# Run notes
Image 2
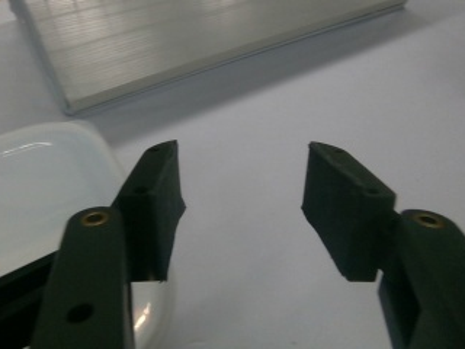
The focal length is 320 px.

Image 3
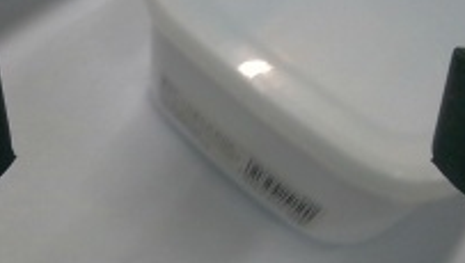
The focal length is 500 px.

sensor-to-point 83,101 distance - 19.0 centimetres
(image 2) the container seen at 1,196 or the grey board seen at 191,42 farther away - the grey board
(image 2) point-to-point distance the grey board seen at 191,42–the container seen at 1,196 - 18.7 centimetres
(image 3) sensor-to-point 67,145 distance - 18.0 centimetres
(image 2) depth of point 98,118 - 23.0 centimetres
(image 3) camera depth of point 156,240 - 16.8 centimetres
